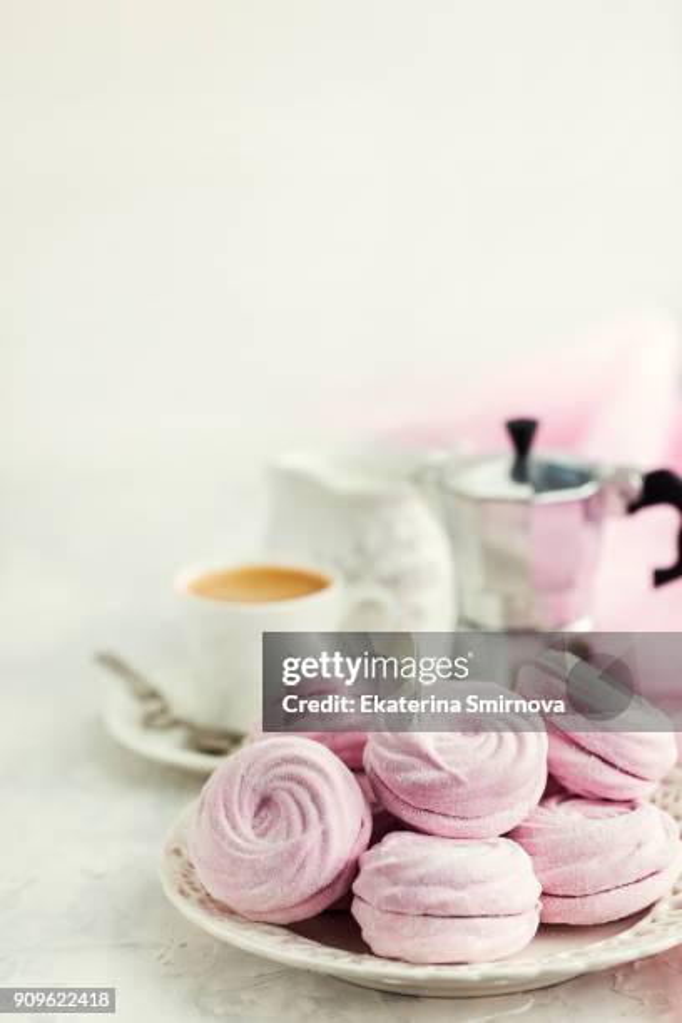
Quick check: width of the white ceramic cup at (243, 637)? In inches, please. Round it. 3
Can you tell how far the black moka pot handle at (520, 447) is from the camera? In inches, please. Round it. 34
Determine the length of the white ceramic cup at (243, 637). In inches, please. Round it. 4
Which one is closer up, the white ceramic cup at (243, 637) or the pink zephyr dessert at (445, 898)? pink zephyr dessert
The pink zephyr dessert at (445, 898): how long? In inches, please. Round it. 2
